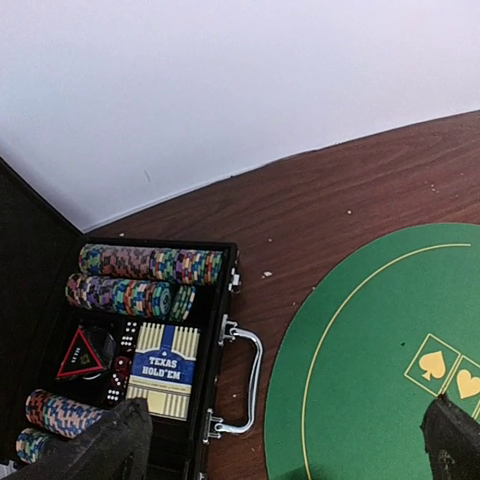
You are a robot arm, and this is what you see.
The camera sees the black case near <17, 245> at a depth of 295 mm.
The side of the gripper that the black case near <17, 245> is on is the left.
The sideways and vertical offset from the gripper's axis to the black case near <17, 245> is 302 mm to the left and 33 mm down.
